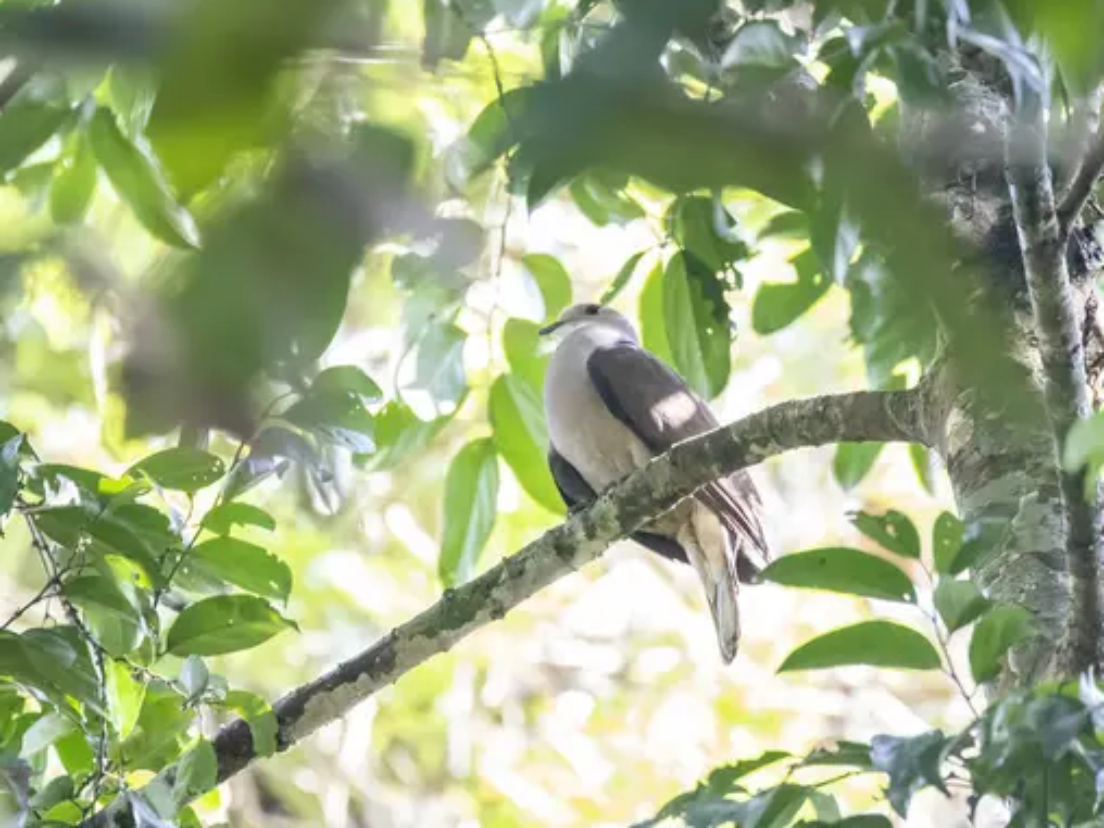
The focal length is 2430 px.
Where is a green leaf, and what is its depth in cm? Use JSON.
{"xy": [866, 648], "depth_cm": 253.3}
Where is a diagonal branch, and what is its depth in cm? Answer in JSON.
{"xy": [1063, 398], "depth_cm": 269.2}
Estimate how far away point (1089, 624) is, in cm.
271.6
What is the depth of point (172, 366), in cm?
138.9
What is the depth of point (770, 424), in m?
3.441
